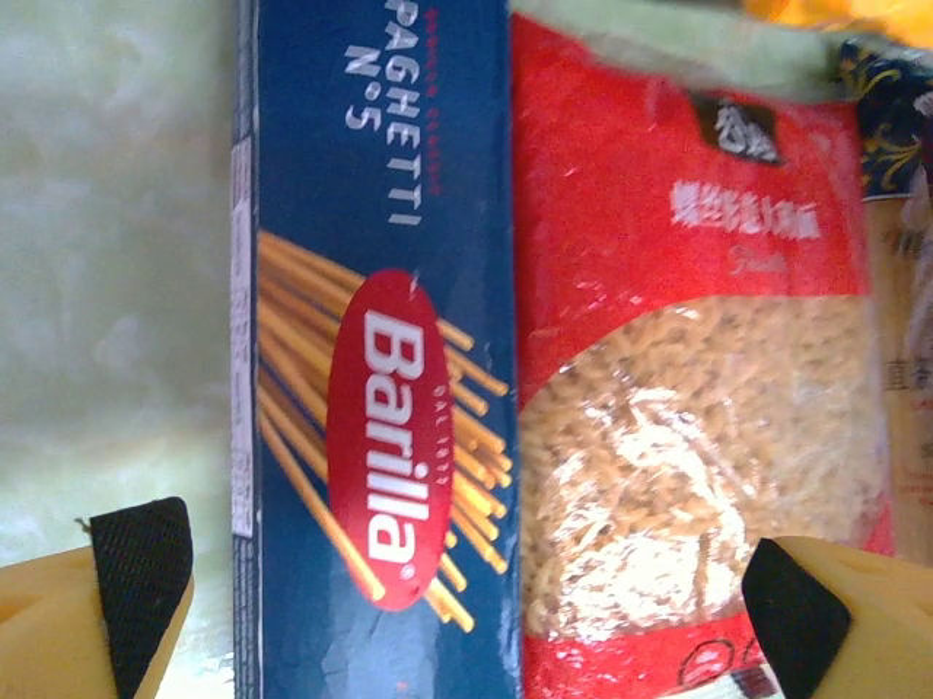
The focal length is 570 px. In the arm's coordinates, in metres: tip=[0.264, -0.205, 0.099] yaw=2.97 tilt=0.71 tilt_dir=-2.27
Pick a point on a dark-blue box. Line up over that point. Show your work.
Dark-blue box: pixel (378, 219)
Where the gripper would land: (391, 485)
Offset right in the image: about -0.005 m
Offset up in the image: about 0.066 m
Image right, in the arm's axes = (cos(yaw), sin(yaw)) = (cos(2.97), sin(2.97)) = (-0.985, 0.171)
Image up, in the arm's axes = (-sin(yaw), cos(yaw)) = (-0.171, -0.985)
Move = offset right * image right + offset up * image up = -0.005 * (-0.985, 0.171) + 0.066 * (-0.171, -0.985) = (-0.006, -0.066) m
Goal = tip + move = (0.264, -0.205) + (-0.006, -0.066) = (0.258, -0.271) m
Distance to move = sqrt((-0.006)^2 + (-0.066)^2) = 0.066 m
Lined up already (within 0.02 m)? 0.066 >= 0.02, so no
